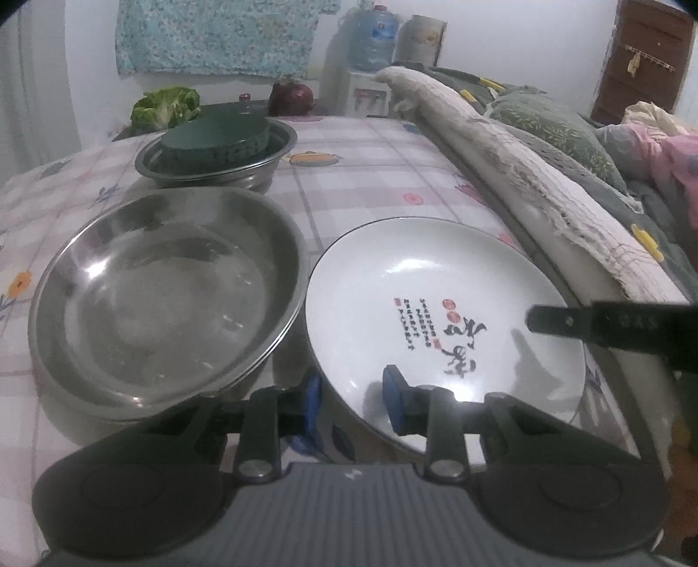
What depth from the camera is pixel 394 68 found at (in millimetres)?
698

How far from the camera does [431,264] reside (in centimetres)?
23.4

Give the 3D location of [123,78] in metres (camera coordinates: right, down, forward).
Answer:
(-1.444, -1.381, 1.328)

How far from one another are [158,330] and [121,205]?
0.383ft

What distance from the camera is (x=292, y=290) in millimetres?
176

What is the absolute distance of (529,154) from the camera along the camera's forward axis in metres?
0.365

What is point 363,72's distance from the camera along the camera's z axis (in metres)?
1.580

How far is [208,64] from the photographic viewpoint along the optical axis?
4.822 feet

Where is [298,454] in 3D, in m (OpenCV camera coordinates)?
(-0.027, 0.081, 0.150)

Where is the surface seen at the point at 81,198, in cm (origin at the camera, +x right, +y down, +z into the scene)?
(-32.9, -11.9, 28.3)

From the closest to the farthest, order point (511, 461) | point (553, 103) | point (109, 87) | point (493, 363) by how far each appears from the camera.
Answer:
1. point (511, 461)
2. point (493, 363)
3. point (553, 103)
4. point (109, 87)

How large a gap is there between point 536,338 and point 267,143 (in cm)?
29.4

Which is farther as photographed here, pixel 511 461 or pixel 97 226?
pixel 97 226

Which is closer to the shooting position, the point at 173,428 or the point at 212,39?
the point at 173,428

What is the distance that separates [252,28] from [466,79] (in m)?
1.486

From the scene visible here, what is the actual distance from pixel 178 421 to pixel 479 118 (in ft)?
1.739

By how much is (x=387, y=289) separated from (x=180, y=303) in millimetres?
141

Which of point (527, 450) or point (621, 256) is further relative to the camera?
point (621, 256)

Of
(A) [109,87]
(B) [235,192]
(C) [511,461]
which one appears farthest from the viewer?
(A) [109,87]

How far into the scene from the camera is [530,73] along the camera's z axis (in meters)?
1.796

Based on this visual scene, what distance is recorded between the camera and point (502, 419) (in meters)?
0.077

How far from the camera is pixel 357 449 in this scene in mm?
157

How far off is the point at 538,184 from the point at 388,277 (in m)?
0.261
